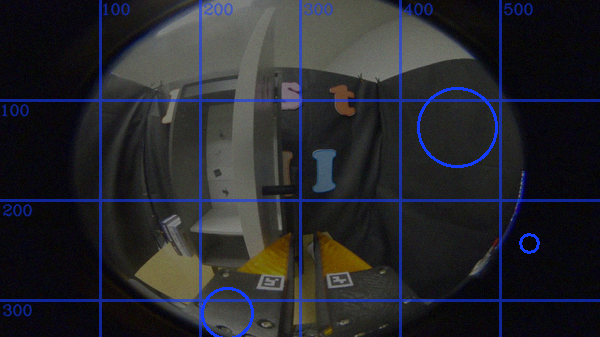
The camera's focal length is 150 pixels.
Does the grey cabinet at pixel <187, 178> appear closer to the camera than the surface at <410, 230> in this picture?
Yes.

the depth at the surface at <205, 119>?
623 mm.

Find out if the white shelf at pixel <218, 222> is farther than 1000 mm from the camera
No.

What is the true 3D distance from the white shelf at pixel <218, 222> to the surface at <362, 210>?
1005 mm.

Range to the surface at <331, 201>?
1042 mm.

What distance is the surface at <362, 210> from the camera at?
1115 mm.

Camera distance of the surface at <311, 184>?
998 mm.

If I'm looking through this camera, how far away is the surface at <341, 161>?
1014 mm.

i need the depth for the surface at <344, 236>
1120 mm.

